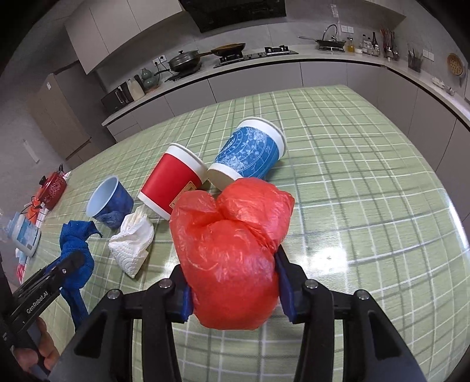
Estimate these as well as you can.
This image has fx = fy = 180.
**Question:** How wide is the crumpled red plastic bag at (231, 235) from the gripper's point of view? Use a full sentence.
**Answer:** To grasp the crumpled red plastic bag at (231, 235), the gripper must open about 5.8 centimetres.

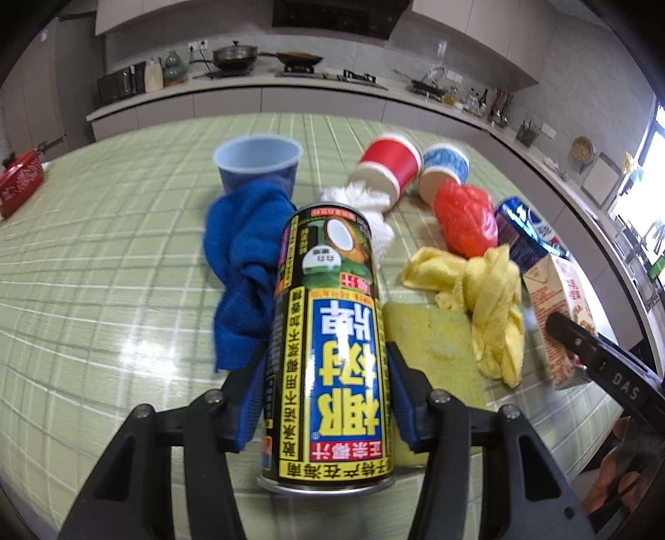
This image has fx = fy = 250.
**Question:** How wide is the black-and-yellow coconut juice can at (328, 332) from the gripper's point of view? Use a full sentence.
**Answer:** To grasp the black-and-yellow coconut juice can at (328, 332), the gripper must open about 4.4 centimetres.

